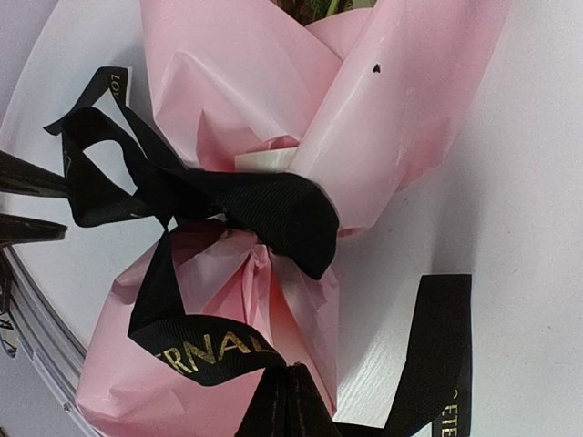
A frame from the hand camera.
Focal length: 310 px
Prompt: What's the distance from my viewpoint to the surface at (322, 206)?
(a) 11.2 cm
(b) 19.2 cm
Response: a

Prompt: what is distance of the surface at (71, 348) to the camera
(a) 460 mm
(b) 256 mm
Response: b

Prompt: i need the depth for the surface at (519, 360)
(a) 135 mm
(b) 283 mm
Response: a

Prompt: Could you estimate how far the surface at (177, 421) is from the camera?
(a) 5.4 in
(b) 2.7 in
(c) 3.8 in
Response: a

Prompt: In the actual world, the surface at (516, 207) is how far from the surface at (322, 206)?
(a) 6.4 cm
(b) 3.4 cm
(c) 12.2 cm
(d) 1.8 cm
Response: c

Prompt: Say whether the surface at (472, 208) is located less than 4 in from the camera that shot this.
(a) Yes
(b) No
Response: b

